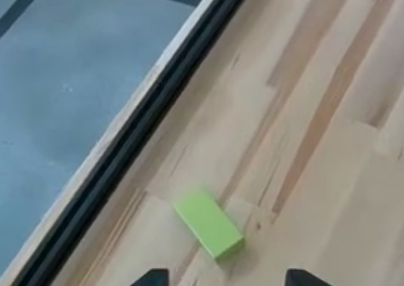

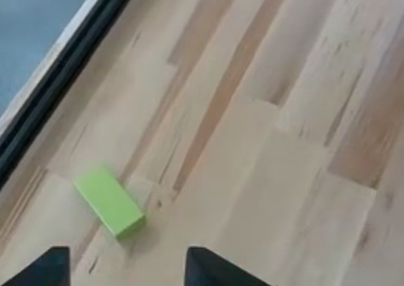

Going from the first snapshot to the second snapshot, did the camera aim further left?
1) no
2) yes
1
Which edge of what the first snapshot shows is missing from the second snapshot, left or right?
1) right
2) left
2
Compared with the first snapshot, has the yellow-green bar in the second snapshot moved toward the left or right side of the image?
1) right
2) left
2
